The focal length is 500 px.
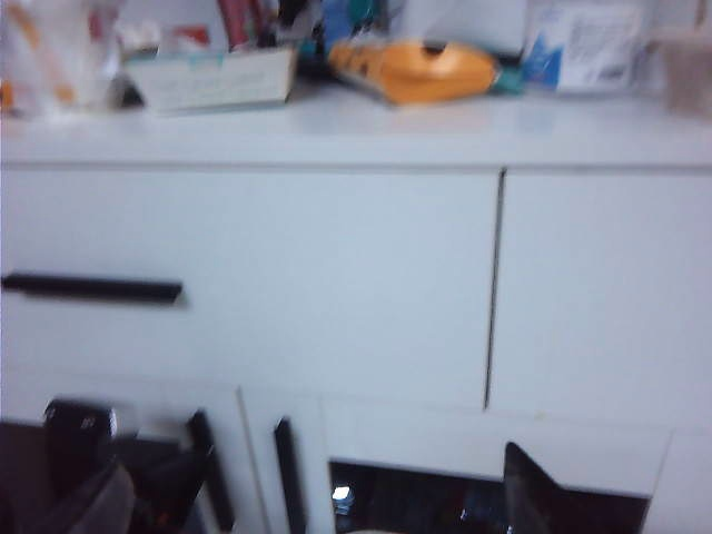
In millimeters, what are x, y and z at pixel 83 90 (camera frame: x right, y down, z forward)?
(-214, -135, 391)

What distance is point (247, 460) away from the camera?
45.7 cm

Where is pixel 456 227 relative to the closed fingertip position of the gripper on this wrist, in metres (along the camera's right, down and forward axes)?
(0.067, -0.061, 0.218)

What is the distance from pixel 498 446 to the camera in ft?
1.308

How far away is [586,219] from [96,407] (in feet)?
1.087

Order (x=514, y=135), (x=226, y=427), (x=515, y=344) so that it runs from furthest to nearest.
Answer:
(x=226, y=427)
(x=515, y=344)
(x=514, y=135)

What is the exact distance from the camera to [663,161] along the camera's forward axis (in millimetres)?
276

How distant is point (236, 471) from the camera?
46.7cm

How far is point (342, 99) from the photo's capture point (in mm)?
417

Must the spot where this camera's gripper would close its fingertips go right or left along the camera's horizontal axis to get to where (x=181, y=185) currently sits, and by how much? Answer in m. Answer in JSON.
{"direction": "left", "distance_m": 0.109}

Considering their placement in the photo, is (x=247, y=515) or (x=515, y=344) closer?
(x=515, y=344)

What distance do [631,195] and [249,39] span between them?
0.550 meters

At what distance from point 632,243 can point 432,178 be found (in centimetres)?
12.4

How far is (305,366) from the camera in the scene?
39.0cm

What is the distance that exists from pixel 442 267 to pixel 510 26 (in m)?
0.273

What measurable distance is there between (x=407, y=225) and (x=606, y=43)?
18.4 centimetres

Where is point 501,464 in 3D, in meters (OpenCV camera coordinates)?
(0.111, 0.160, 0.407)

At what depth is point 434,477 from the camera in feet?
1.417

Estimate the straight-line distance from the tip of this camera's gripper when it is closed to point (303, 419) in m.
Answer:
0.339

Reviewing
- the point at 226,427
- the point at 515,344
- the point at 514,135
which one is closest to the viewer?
the point at 514,135

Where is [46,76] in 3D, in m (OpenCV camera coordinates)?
(-0.238, -0.142, 0.381)

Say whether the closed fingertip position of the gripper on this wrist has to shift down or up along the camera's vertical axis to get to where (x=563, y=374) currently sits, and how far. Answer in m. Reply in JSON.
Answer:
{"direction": "down", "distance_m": 0.039}

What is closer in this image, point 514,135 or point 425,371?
point 514,135

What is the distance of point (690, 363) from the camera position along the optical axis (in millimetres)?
334

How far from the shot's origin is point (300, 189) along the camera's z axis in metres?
0.319

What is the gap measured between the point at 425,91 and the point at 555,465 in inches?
11.95
